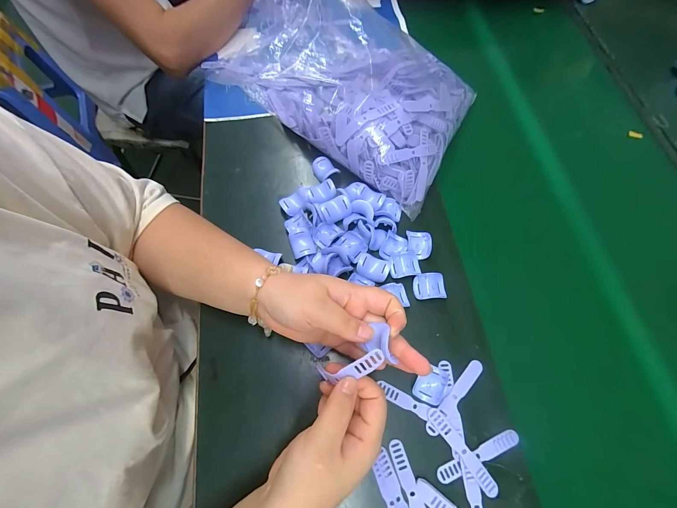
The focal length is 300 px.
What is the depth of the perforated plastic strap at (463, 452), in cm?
30.2
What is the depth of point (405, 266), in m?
0.368
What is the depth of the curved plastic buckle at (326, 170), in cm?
42.4
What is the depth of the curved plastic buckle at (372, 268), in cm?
36.9
